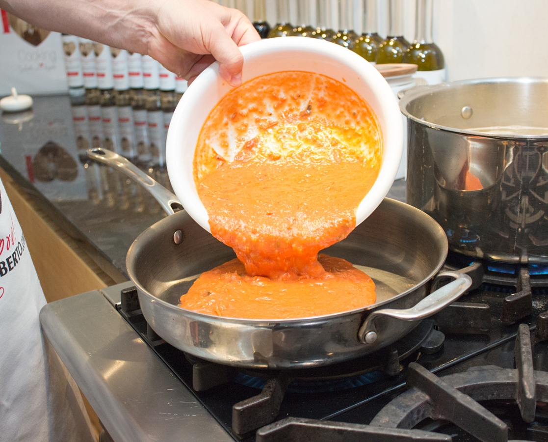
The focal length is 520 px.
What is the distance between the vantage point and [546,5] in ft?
3.19

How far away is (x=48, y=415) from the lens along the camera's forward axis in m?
0.82

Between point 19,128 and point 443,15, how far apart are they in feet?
4.89

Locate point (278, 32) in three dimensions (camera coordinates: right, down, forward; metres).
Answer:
(0.01, -0.60, 1.66)

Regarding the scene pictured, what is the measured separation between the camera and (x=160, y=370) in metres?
0.59

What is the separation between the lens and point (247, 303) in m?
0.66

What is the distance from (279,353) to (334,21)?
126 centimetres

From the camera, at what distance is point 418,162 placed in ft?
2.52

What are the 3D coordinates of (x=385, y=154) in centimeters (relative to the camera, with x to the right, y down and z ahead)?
(15, -9, 69)

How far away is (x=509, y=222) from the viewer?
686 mm

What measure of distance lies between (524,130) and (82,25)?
2.50ft

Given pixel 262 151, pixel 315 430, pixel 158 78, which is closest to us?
pixel 315 430

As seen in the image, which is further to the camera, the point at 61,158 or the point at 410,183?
the point at 61,158

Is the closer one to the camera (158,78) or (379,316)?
(379,316)

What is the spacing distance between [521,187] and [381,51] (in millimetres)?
762

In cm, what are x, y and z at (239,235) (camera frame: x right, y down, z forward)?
(-5, 2, 68)

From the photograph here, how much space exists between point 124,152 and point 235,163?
83 centimetres

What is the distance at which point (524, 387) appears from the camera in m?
0.49

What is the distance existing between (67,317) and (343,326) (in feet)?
1.37

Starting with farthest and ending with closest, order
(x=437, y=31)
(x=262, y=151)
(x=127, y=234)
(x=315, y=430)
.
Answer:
(x=437, y=31), (x=127, y=234), (x=262, y=151), (x=315, y=430)

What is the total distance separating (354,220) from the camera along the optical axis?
2.17 feet

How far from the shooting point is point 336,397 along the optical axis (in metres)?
0.54

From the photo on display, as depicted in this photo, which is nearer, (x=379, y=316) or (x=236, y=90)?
(x=379, y=316)
